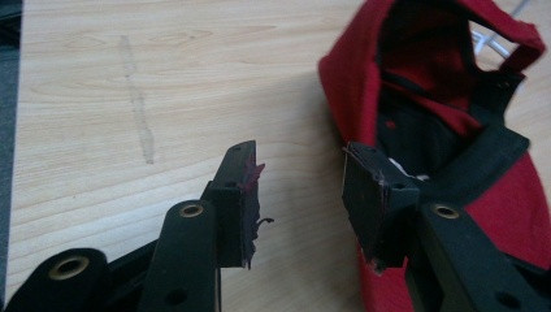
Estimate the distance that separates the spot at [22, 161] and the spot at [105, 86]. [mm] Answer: 81
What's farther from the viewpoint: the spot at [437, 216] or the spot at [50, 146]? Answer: spot at [50, 146]
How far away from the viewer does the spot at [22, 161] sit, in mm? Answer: 185
